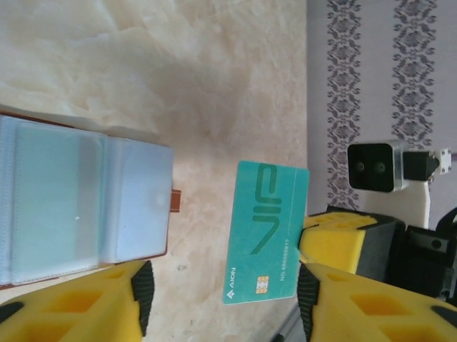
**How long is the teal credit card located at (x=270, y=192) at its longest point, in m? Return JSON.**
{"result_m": 0.085}

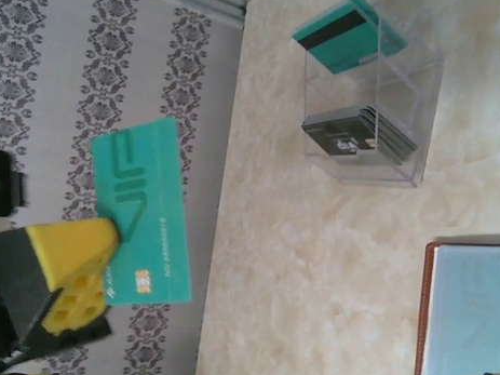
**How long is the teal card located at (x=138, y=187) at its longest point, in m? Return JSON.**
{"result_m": 0.083}

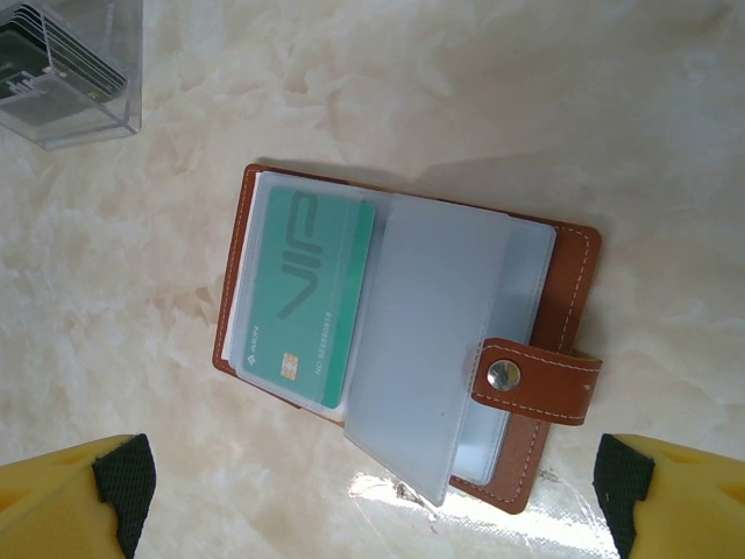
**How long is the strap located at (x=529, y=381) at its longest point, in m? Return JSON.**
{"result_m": 0.035}

